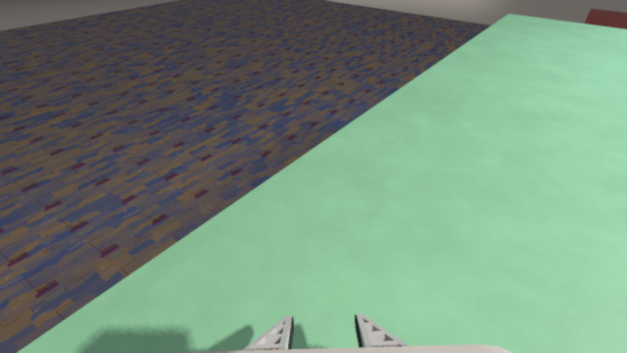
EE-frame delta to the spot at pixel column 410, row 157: 9.9 centimetres right; 4.8 centimetres up; 26.2 centimetres forward
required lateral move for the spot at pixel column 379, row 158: right
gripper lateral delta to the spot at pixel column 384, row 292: 4.4 centimetres right
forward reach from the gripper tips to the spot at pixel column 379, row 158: 25.9 centimetres
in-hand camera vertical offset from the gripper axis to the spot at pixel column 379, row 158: 4.7 centimetres up
